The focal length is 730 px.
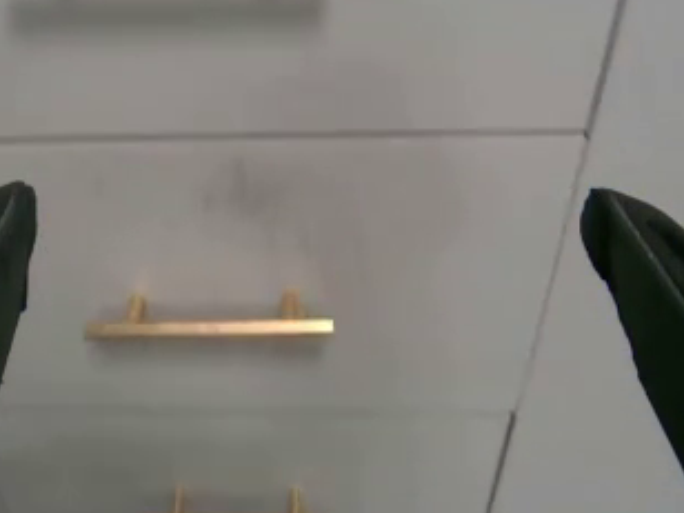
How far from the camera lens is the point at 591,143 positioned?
0.390 metres

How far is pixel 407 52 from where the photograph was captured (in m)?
0.347

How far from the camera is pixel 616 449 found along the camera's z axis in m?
0.592

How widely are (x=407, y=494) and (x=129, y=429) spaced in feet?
0.778

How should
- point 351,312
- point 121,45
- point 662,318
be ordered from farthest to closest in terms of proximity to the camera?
1. point 351,312
2. point 121,45
3. point 662,318

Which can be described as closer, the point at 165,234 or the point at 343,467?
the point at 165,234

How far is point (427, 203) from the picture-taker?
41.0 cm

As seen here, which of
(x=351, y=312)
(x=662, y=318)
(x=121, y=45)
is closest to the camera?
(x=662, y=318)

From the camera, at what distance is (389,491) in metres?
0.617

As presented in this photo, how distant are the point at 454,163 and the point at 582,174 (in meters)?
0.070

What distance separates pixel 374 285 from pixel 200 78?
171mm

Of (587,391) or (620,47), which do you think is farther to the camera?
(587,391)

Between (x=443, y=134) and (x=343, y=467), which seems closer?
(x=443, y=134)

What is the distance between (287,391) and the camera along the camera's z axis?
51.6 centimetres

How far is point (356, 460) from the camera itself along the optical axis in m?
0.582

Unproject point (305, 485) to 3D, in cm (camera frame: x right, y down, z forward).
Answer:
(-3.2, 18.7, 60.3)

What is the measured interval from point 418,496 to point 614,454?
15.7 centimetres

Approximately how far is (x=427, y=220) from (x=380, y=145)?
0.194ft

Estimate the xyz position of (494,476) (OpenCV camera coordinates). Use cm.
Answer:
(12.0, 17.6, 61.0)

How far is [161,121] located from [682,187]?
0.283 meters

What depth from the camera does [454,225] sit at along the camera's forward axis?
421 millimetres

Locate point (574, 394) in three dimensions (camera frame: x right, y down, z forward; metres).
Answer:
(0.161, 0.096, 0.537)

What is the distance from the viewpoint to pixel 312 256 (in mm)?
430
